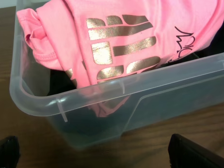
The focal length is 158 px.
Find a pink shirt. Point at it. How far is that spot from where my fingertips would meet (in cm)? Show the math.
Where the fingertips would meet: at (88, 143), depth: about 9.5 cm
Pink shirt: at (128, 38), depth: about 13.9 cm
Ahead = object depth - fingertip depth = 13.9 - 9.5 = 4.4 cm
Right of the fingertips: about 3.5 cm
Down from the fingertips: about -7.7 cm
Total distance = sqrt(ahead^2 + right^2 + down^2) = sqrt(4.4^2 + 3.5^2 + (-7.7)^2) = 9.5 cm
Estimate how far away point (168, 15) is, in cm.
14.4
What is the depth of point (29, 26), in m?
0.15
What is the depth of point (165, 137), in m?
0.21
